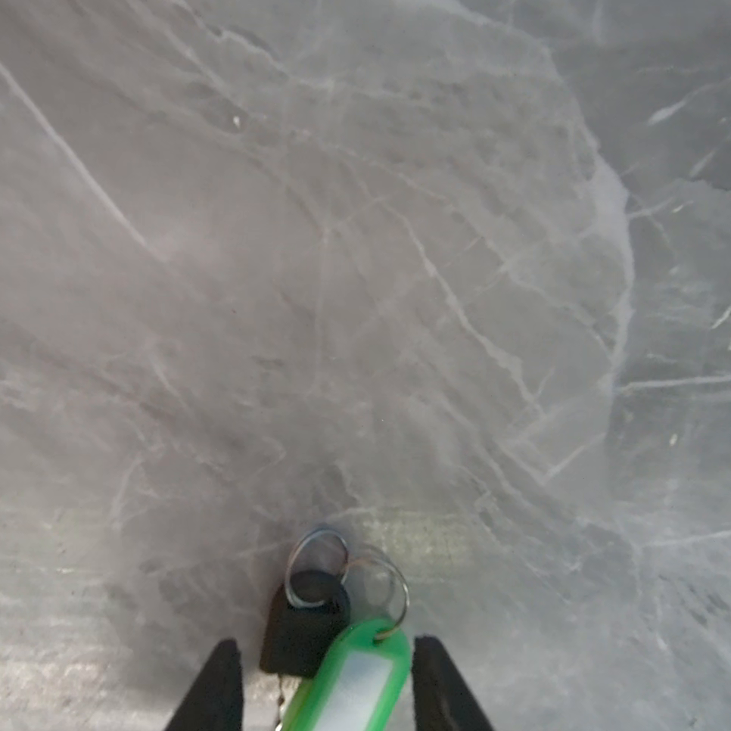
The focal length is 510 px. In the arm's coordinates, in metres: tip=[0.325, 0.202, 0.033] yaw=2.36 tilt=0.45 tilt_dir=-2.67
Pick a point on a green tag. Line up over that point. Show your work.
Green tag: pixel (342, 719)
Spot straight below the gripper: (311, 620)
Offset right in the image ≈ 0.006 m
Offset up in the image ≈ -0.018 m
Image right, in the arm's axes = (cos(yaw), sin(yaw)) = (cos(2.36), sin(2.36)) = (-0.710, 0.704)
Image up, in the arm's axes = (-sin(yaw), cos(yaw)) = (-0.704, -0.710)
Move = offset right · image right + offset up · image up = 0.006 · (-0.710, 0.704) + (-0.018) · (-0.704, -0.710) = (0.008, 0.017) m
New position = tip + move = (0.325, 0.202) + (0.008, 0.017) = (0.333, 0.219) m
Distance to move = √(0.008² + 0.017²) = 0.019 m
Lined up already (within 0.02 m)? 0.019 < 0.02, so yes
